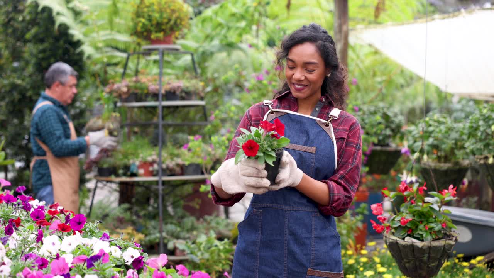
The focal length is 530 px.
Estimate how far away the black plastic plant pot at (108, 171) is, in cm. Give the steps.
Endpoints: (97, 171), (117, 171)
Actual size ~ 16.7 cm
Size in pixels = 117 - 97 = 20 px
Distance = focal length * actual size / size in pixels = 530 * 16.7 / 20 = 442.6 cm
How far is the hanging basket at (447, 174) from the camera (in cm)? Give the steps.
Endpoints: (419, 169), (468, 170)
Actual size ~ 36.5 cm
Size in pixels = sqrt((468 - 419)**2 + (170 - 169)**2) = 49 px
Distance = focal length * actual size / size in pixels = 530 * 36.5 / 49 = 394.8 cm
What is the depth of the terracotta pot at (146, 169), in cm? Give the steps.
Endpoints: (137, 167), (153, 167)
Actual size ~ 13.1 cm
Size in pixels = 153 - 137 = 16 px
Distance = focal length * actual size / size in pixels = 530 * 13.1 / 16 = 433.9 cm
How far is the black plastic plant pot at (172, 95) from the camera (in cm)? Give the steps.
Endpoints: (164, 95), (179, 95)
Actual size ~ 12.4 cm
Size in pixels = 179 - 164 = 15 px
Distance = focal length * actual size / size in pixels = 530 * 12.4 / 15 = 438.1 cm
